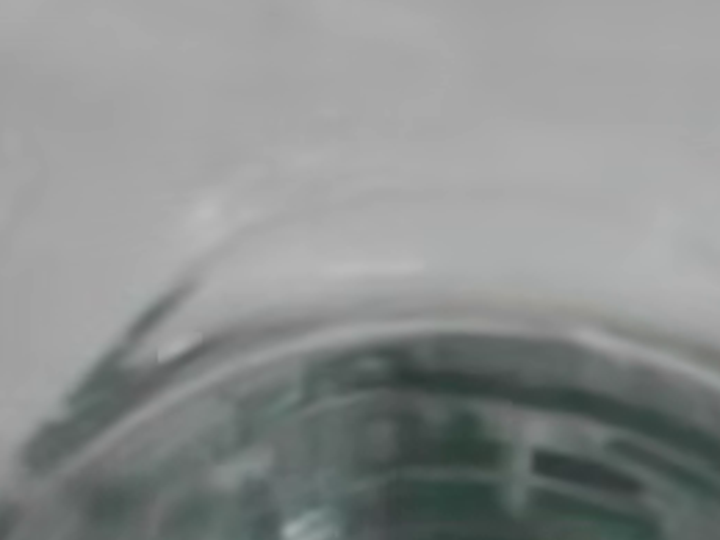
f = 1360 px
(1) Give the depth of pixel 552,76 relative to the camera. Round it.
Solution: That's 0.40 metres.
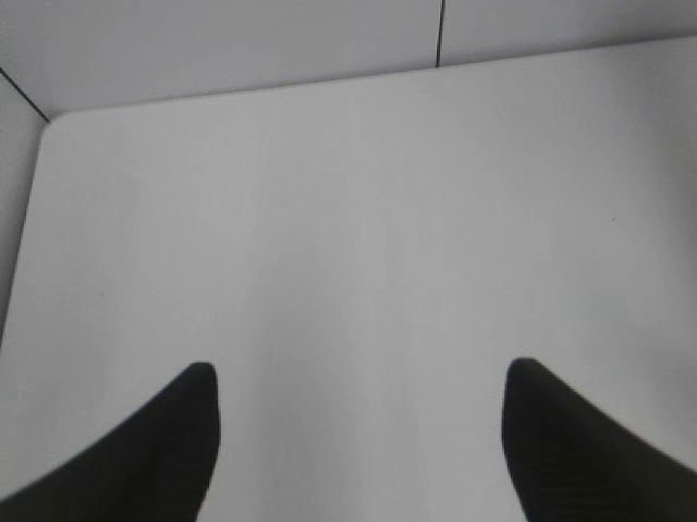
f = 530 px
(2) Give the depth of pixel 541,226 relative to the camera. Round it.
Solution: That's 0.46 metres.
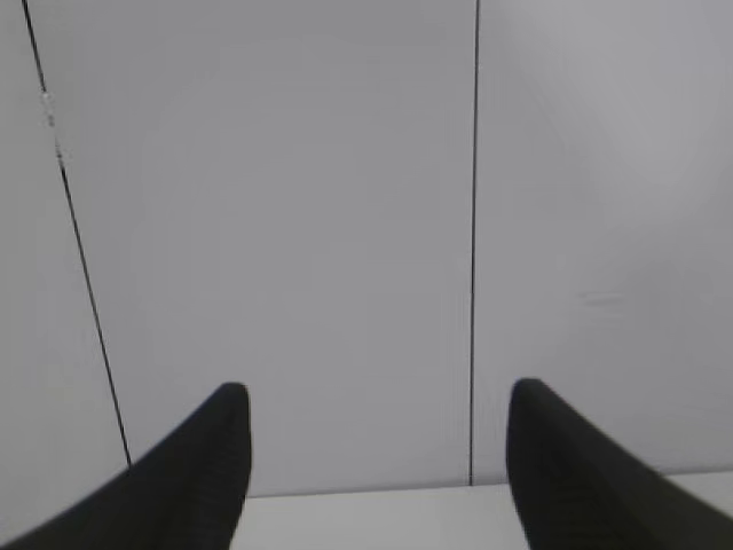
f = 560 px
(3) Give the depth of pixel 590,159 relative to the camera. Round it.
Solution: That's 0.55 metres.
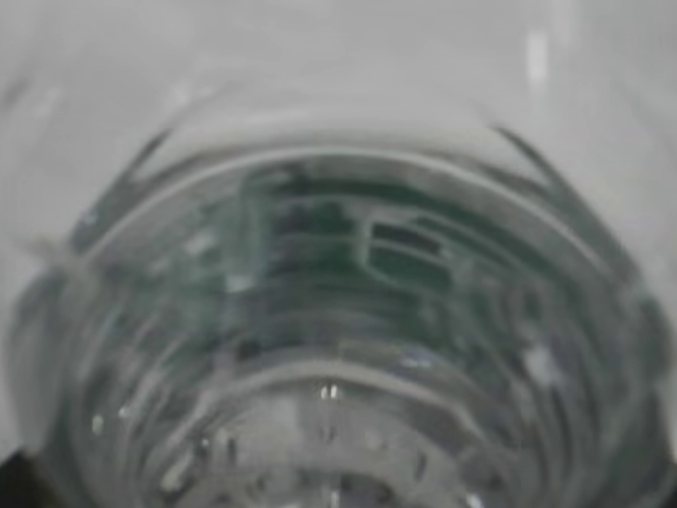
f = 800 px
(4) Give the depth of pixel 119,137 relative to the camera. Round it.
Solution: That's 0.29 metres.
